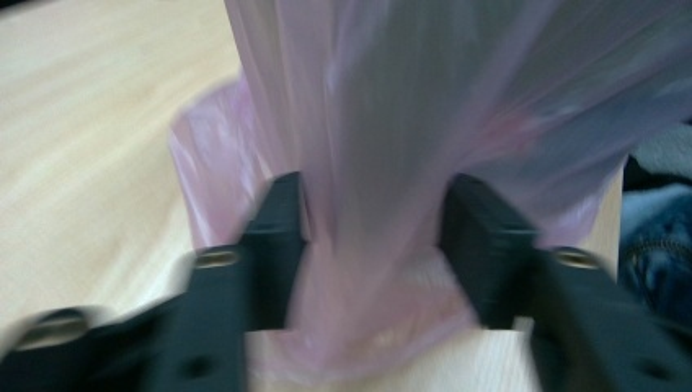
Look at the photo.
Point to the blurred pink bag, then give the depth in millimeters.
Answer:
[376, 123], 86 millimetres
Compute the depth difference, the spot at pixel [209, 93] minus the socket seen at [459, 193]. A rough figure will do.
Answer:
not found
